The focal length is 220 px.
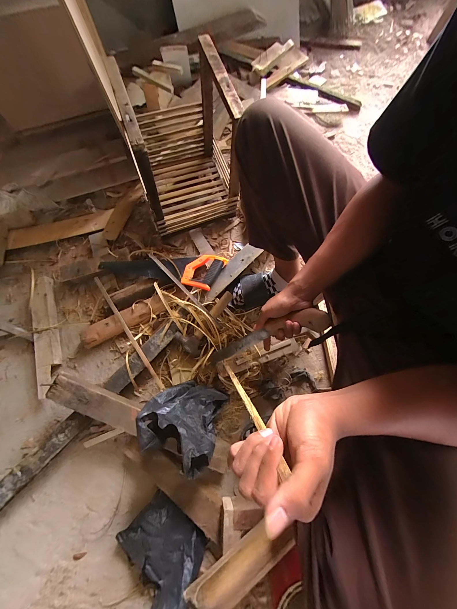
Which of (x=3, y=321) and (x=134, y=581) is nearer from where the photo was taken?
(x=134, y=581)

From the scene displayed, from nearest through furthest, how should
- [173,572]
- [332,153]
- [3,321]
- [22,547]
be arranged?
1. [332,153]
2. [173,572]
3. [22,547]
4. [3,321]

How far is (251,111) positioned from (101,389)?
0.757m

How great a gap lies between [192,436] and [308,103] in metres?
1.444

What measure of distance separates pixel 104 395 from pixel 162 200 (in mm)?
680

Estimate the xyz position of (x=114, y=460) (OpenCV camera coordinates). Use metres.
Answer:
(-0.330, 0.451, 0.641)

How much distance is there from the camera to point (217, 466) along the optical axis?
593 mm

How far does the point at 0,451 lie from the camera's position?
652mm

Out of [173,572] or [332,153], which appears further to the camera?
[173,572]

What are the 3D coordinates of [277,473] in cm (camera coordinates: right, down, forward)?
(4.1, 14.2, 18.5)

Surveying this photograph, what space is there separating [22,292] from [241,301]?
794 millimetres

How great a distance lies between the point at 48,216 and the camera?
0.879 metres

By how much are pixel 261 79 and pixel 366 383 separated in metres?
1.353

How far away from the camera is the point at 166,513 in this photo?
576 mm

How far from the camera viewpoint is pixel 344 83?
3.804ft

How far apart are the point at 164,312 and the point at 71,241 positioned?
480mm

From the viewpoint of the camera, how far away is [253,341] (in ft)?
1.754

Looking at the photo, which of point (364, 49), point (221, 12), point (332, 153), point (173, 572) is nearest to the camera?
point (332, 153)

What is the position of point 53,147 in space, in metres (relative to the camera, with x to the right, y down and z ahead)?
(-0.703, -0.630, 0.889)

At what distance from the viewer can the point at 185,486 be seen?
58.0 cm

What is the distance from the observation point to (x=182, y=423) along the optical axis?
504 mm

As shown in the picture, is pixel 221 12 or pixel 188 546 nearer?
pixel 188 546

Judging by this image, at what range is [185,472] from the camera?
493 mm
